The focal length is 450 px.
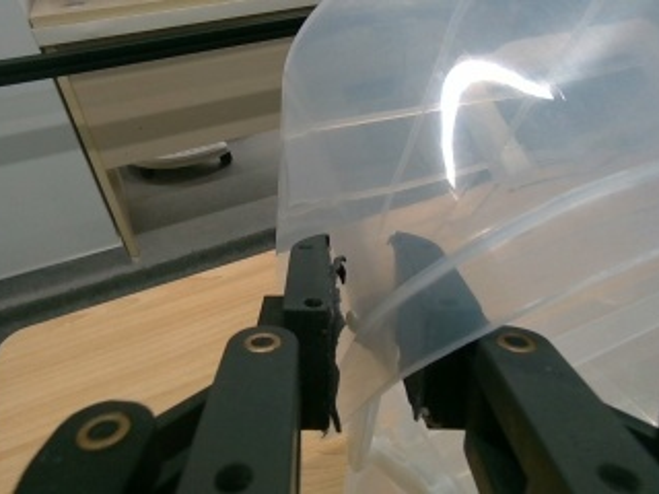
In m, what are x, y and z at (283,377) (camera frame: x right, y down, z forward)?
(-0.007, 0.019, 0.063)

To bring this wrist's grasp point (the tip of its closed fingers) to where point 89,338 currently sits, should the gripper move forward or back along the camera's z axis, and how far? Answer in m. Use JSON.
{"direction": "forward", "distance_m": 0.294}

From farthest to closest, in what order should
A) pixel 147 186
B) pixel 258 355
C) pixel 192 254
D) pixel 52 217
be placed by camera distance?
pixel 147 186 > pixel 192 254 > pixel 52 217 > pixel 258 355

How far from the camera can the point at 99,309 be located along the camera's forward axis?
1.438 feet

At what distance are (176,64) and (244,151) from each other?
820 millimetres

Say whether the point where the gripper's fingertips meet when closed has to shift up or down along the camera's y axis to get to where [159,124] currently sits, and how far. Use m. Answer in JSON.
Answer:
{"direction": "up", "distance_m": 0.367}

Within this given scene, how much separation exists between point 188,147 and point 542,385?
1.432 metres

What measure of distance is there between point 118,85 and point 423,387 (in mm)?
1344

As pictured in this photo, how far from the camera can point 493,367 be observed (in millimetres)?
68

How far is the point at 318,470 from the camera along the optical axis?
0.308 m

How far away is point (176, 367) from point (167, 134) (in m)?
1.101

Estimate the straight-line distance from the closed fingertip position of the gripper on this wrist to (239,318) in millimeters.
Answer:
329

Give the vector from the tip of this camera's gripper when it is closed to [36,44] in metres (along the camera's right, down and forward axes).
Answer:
(-0.706, -0.491, 0.921)

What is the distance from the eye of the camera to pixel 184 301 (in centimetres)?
44.3

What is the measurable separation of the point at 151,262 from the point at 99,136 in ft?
1.382

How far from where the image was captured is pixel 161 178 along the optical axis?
1886 mm

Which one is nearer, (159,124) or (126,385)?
(126,385)

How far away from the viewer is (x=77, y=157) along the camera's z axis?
47.63 inches

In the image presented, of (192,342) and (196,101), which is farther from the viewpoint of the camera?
(196,101)

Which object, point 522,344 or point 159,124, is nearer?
point 522,344

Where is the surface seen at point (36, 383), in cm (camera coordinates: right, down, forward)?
(-25.0, 11.7, 37.0)

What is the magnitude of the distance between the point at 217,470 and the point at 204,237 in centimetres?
155.5

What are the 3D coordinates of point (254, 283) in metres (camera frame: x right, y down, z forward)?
(-0.078, 0.037, 0.461)

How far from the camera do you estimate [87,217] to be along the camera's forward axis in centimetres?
131.3

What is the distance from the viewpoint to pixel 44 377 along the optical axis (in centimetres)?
37.5

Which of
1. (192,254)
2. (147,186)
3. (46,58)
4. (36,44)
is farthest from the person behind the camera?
(147,186)

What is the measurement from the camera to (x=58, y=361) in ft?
1.275
